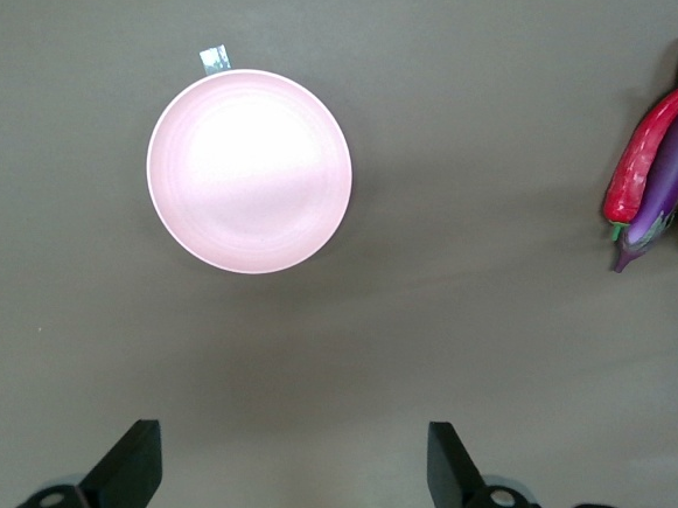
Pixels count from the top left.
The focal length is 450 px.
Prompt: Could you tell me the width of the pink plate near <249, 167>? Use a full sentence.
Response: The pink plate near <249, 167> is roughly 19.7 cm across.

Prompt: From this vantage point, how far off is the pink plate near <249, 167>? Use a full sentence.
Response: The pink plate near <249, 167> appears at a camera distance of 45.9 cm.

